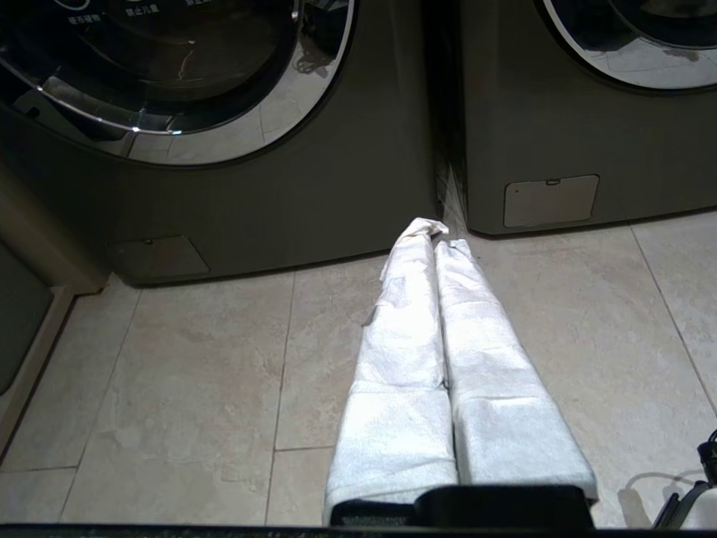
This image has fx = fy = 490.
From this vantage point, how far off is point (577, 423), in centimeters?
Depth: 71.9 centimeters.
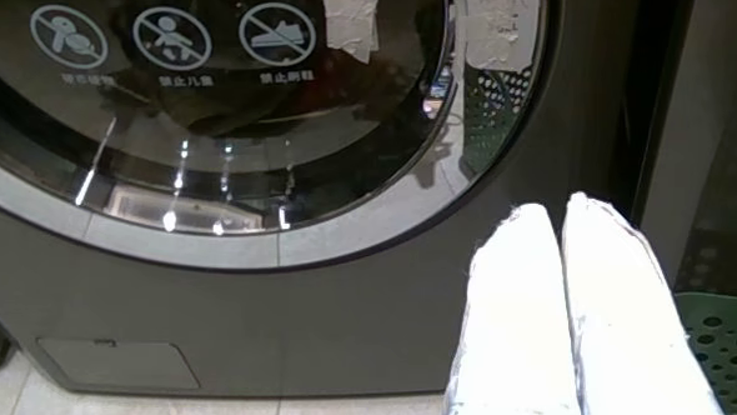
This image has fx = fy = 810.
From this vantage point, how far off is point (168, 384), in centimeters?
Depth: 100.9 centimeters.
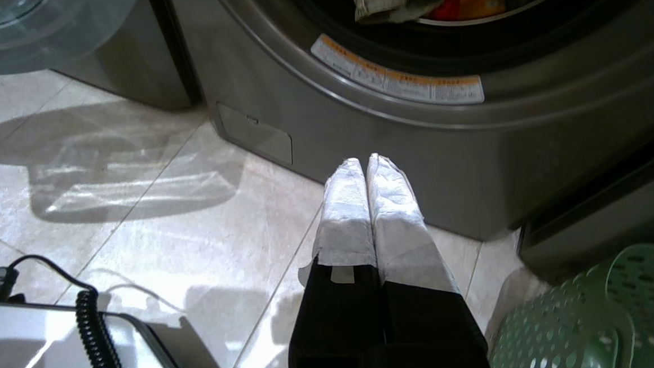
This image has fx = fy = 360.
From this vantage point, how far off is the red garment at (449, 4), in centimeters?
Depth: 51.5 centimeters.
